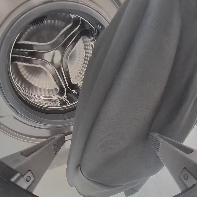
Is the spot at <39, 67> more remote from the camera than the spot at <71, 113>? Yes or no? yes
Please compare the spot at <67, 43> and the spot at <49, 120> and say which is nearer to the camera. spot at <49, 120>
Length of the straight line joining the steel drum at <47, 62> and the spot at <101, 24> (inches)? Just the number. 12.8
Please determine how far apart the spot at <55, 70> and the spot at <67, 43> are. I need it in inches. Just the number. 5.8
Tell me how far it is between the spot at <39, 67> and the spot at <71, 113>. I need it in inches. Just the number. 11.1
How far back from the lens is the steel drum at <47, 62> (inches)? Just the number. 14.7
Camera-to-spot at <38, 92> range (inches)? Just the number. 16.5
